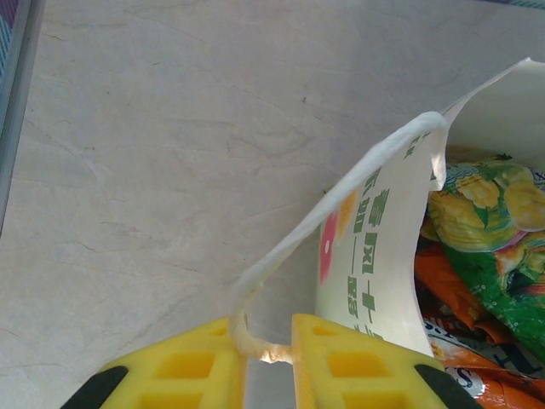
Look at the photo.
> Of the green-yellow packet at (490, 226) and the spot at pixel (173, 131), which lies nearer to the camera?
The green-yellow packet at (490, 226), by the look of it.
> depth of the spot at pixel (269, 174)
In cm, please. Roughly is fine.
Around 39 centimetres.
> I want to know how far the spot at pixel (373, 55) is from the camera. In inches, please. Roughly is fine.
It's roughly 17 inches from the lens.
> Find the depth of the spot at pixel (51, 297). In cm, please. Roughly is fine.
Estimated at 33 centimetres.
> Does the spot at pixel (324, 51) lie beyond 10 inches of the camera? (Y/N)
Y.
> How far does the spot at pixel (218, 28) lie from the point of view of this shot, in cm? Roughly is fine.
42 centimetres from the camera.
